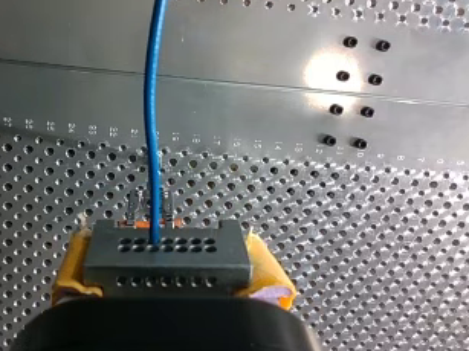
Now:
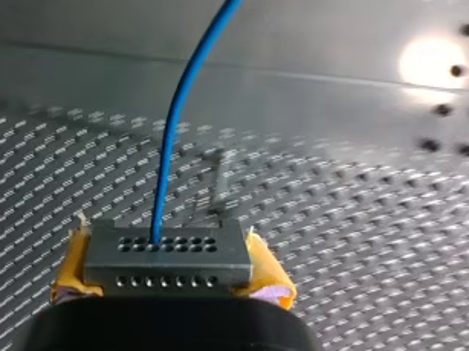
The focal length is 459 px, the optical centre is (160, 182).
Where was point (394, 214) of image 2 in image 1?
[305, 201]
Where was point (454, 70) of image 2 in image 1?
[340, 76]
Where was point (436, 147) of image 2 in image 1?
[332, 141]
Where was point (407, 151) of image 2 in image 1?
[309, 146]
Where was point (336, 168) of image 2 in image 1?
[251, 163]
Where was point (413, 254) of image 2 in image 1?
[322, 235]
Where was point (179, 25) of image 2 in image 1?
[105, 37]
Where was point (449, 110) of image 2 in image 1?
[342, 110]
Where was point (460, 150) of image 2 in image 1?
[353, 143]
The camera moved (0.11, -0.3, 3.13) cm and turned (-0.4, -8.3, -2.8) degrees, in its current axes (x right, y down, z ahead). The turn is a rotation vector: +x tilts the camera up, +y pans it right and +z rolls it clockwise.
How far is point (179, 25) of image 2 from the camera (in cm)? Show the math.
Same point in image 1: (105, 37)
Lens distortion: small
Corrected for the turn = (105, 37) rotated by (0.4, 8.3, 2.8) degrees = (179, 33)
Shift in y = 33 − 25 = 8 px, too small to triangulate
Depth ≈ 38.0 cm
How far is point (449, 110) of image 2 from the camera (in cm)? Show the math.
Same point in image 1: (342, 110)
Lens distortion: small
Corrected for the turn = (342, 110) rotated by (0.4, 8.3, 2.8) degrees = (428, 113)
Shift in x = 428 − 449 = -21 px
Pixels from centre = 428 − 160 = 268 px
Depth = (focal length × move right − pixels from centre × move ahead) / shift = (459 × 0.11 − 268 × 3.13) / (-21) = (50.49 − 838.84) / (-21) = -788.35 / (-21) = 37.5 cm
